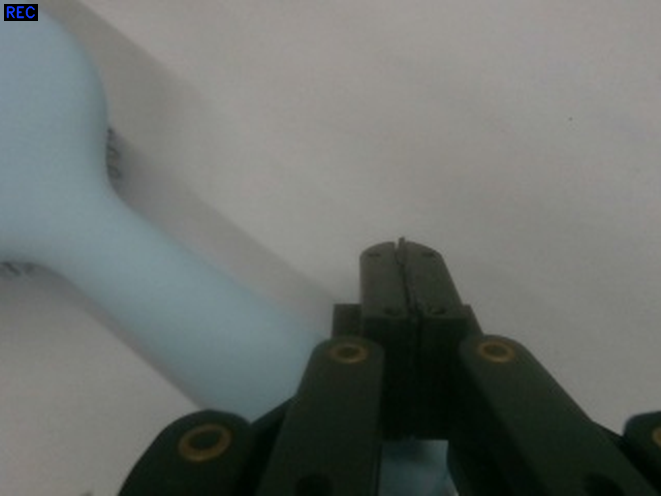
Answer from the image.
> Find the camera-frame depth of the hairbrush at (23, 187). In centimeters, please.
10.4 cm
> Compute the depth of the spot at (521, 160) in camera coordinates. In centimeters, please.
14.6 cm
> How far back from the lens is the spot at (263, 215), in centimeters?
14.0 cm
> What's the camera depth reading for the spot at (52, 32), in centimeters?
11.5 cm
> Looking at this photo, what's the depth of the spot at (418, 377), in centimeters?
7.9 cm
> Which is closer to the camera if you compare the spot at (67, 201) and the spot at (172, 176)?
the spot at (67, 201)
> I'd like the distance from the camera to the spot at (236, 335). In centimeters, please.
8.8 cm
